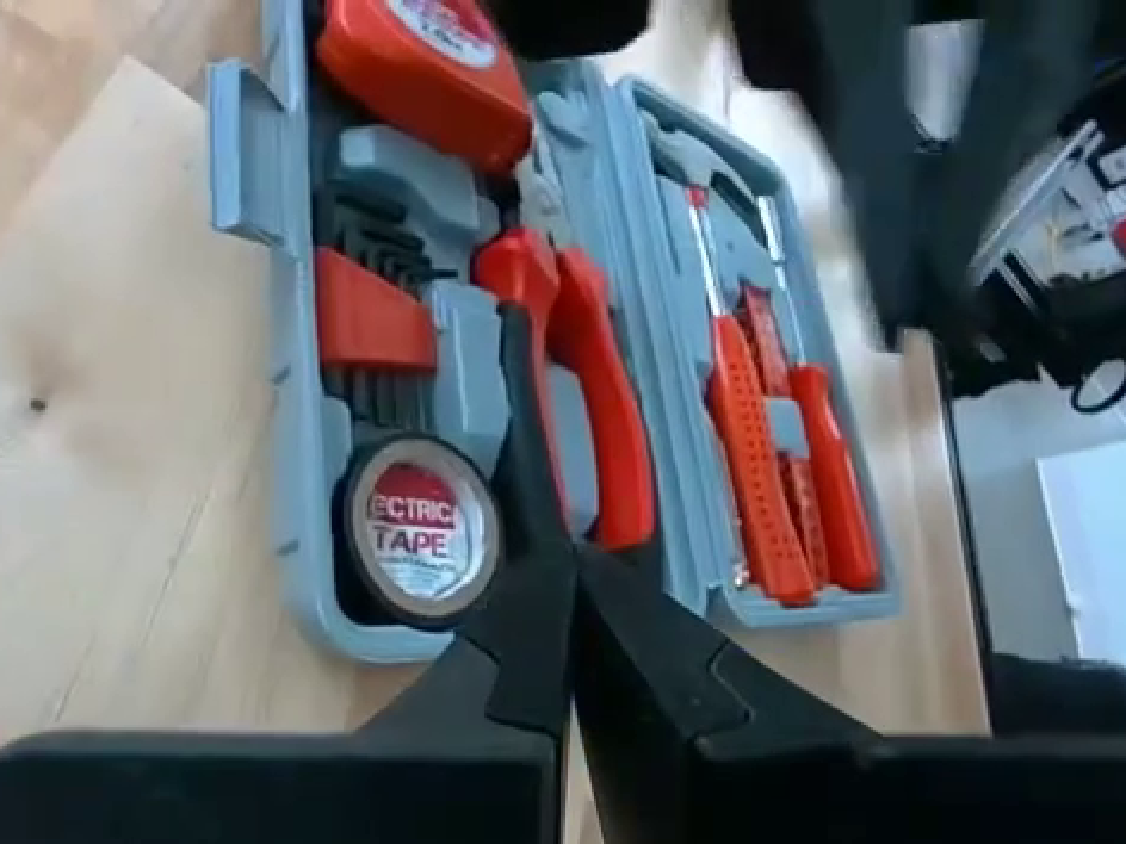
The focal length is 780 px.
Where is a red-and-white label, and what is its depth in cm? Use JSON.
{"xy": [418, 528], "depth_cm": 17.3}
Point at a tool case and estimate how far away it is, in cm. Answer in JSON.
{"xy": [301, 158], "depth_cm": 17.8}
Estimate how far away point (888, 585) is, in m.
0.300
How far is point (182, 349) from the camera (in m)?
0.169
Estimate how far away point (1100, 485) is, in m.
2.727
